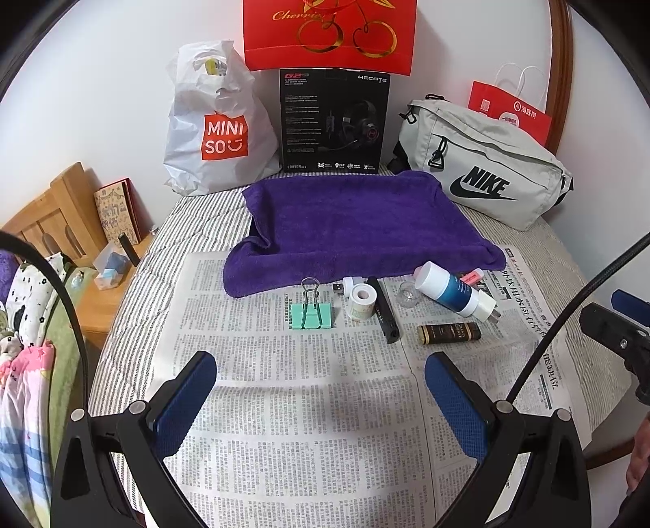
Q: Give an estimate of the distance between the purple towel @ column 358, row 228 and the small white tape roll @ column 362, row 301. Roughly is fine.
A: About 156 mm.
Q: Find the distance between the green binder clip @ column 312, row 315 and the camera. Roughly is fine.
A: About 259 mm.
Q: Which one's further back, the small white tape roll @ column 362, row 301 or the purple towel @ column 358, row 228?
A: The purple towel.
